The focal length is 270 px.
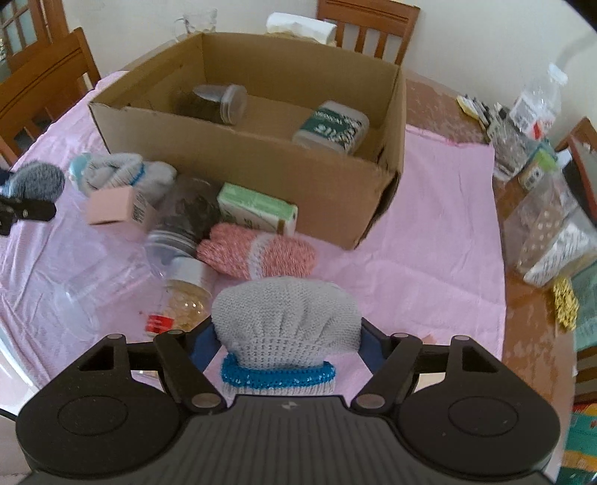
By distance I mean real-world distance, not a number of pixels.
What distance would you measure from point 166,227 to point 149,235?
0.02 m

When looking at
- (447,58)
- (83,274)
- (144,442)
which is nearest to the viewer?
(144,442)

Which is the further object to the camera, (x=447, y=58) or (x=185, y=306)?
(x=447, y=58)

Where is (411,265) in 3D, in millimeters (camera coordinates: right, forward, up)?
(117, 249, -9)

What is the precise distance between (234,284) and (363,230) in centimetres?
11.6

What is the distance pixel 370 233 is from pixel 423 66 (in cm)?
104.3

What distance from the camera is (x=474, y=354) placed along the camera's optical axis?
7.3 cm

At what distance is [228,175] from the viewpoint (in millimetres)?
212

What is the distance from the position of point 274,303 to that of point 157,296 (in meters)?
0.15

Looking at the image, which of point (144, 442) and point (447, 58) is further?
point (447, 58)

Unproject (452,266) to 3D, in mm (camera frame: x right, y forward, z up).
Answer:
(170, 253, -10)

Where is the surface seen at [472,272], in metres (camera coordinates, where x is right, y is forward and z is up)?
(0.196, 0.251, -0.017)

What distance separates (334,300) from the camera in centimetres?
11.7

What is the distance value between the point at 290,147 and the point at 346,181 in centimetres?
4.3

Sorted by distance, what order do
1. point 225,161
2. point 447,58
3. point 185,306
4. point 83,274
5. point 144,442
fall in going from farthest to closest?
point 447,58 > point 83,274 > point 225,161 > point 185,306 > point 144,442

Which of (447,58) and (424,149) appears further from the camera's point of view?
(447,58)

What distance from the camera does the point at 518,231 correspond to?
25.9cm

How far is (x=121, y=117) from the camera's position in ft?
0.62

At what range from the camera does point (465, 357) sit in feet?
0.25

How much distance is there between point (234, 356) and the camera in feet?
0.36

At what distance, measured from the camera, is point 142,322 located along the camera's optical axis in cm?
20.7

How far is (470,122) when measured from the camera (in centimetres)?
41.8

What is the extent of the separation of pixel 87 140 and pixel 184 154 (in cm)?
25.3
